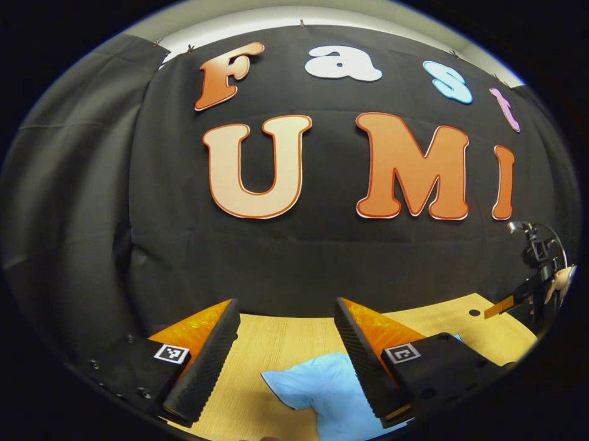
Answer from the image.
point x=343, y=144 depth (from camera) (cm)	45.3
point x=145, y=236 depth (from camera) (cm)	49.2
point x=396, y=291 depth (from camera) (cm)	52.9
